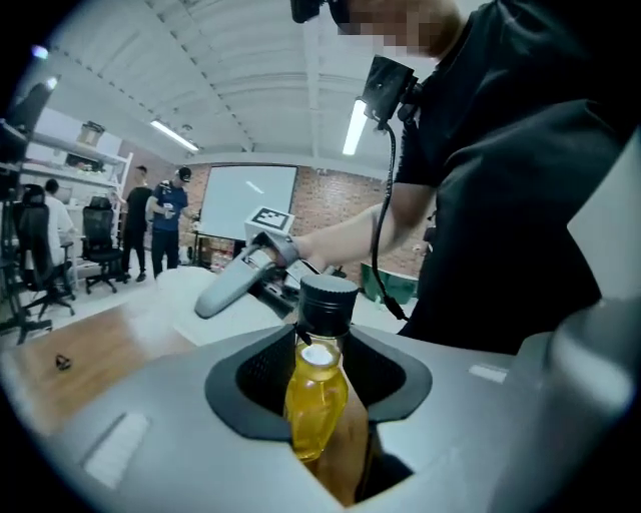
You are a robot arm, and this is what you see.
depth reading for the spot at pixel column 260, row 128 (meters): 2.31
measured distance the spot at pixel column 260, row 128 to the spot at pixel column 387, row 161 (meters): 2.73
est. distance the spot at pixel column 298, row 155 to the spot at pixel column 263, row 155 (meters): 0.78
